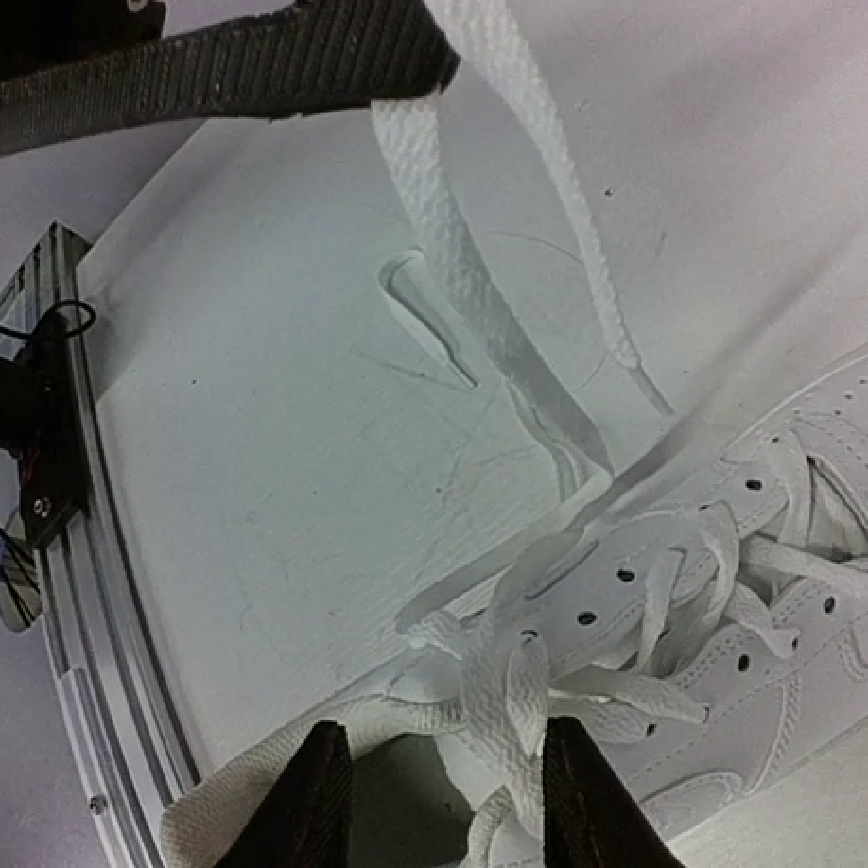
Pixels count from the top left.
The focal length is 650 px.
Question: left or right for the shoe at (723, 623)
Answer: right

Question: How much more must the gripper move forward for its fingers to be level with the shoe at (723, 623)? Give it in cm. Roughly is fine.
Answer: 3 cm

